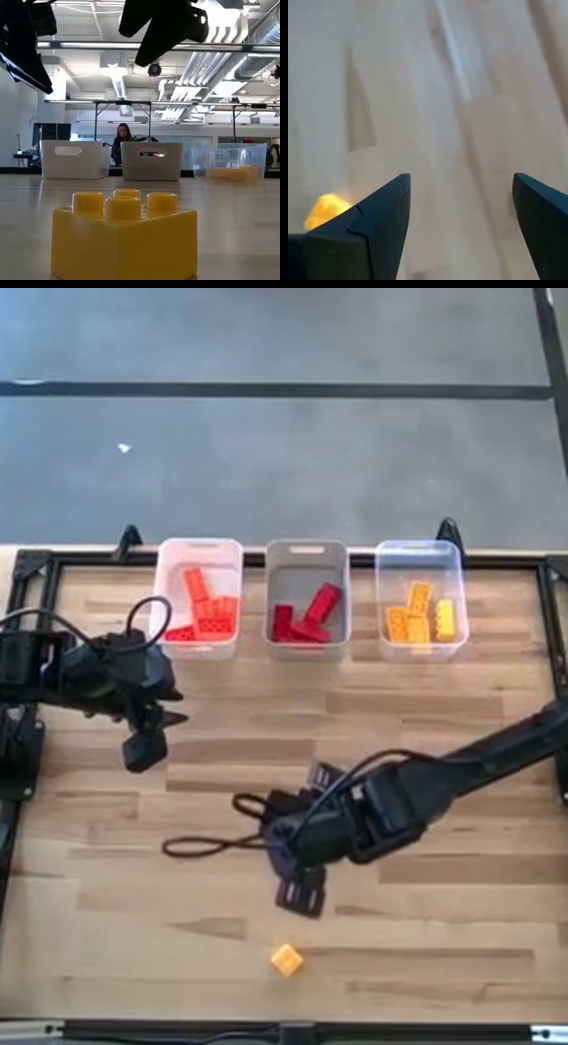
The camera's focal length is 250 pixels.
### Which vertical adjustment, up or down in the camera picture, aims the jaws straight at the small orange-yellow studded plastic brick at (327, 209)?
down

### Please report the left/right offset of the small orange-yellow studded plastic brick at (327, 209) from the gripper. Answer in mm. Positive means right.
-114

